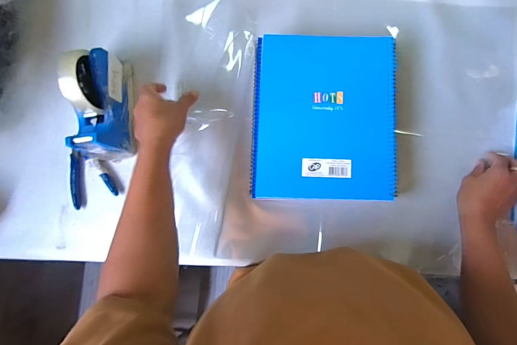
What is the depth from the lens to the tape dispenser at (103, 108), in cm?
46.0
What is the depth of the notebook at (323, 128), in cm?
45.9
